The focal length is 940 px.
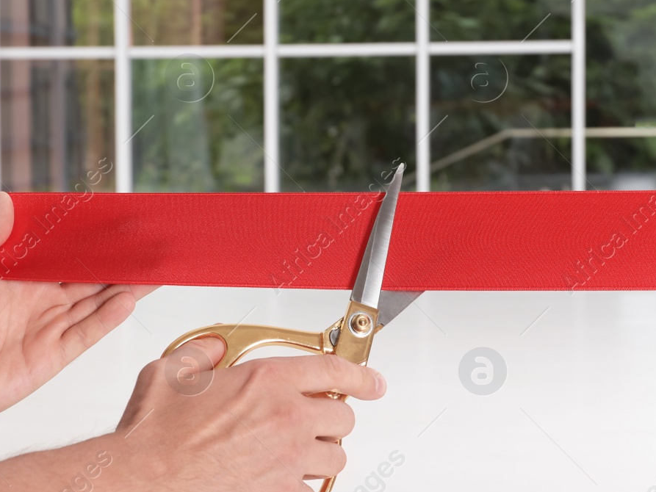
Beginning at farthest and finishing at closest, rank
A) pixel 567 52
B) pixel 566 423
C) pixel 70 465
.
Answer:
1. pixel 567 52
2. pixel 566 423
3. pixel 70 465

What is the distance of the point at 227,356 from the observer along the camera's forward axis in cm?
77

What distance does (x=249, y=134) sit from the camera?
21.0 ft

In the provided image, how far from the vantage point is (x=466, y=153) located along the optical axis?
250 inches

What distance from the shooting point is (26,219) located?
2.99ft

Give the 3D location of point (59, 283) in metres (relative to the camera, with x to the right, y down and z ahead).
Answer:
(-0.28, 0.04, 0.99)

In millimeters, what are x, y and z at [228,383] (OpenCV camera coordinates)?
(-78, 109, 746)

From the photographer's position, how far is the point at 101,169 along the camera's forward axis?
21.3ft

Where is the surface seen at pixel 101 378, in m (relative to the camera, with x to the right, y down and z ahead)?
(-0.62, 0.36, 2.58)

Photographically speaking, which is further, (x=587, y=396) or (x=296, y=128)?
(x=296, y=128)

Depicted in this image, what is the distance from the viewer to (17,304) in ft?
3.26

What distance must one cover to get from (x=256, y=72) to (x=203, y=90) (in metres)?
0.39

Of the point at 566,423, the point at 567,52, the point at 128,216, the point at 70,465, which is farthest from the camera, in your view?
the point at 567,52

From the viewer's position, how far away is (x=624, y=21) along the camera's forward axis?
625 centimetres

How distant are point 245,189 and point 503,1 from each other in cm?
215

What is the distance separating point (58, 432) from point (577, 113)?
4771 millimetres

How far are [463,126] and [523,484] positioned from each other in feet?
15.9

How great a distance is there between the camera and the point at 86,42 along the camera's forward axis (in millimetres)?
6368

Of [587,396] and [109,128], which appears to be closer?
[587,396]

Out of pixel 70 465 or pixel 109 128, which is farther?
pixel 109 128

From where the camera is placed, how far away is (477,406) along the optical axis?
2168mm

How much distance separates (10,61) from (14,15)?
11.9 inches

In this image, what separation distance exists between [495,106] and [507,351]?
3.65 m
